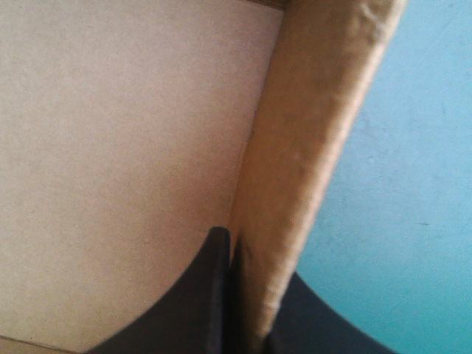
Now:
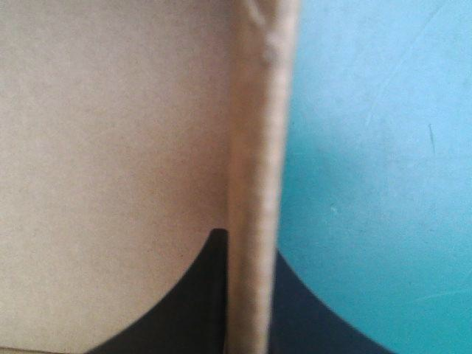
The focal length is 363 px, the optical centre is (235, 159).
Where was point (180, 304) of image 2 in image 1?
on the gripper
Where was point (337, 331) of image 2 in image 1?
on the gripper
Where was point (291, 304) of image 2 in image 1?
on the gripper
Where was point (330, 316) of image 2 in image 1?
on the gripper
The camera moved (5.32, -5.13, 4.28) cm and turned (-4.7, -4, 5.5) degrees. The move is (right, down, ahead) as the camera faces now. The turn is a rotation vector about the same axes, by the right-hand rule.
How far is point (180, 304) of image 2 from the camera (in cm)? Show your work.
Match in image 1: it moves with the camera, so can't triangulate
Estimated depth ≈ 7.6 cm
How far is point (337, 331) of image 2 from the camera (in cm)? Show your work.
Match in image 1: it moves with the camera, so can't triangulate
Estimated depth ≈ 6.7 cm
